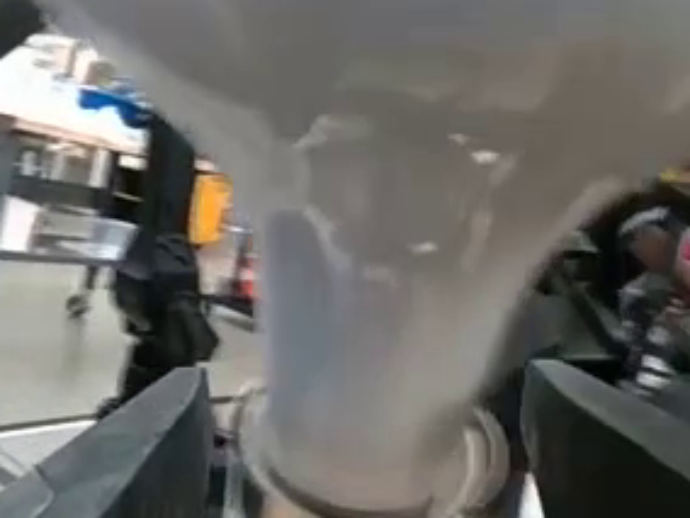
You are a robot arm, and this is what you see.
Of the two, point (x=64, y=485) and point (x=674, y=385), which one is farther back? Point (x=674, y=385)
Would point (x=270, y=511) be more than 0.07 m from the camera in this shot? Yes
Say the depth of point (x=100, y=504). Give it in m. ~0.066 m
Point (x=173, y=263) is further than point (x=645, y=477) by how much? Give it in m. ~0.672 m
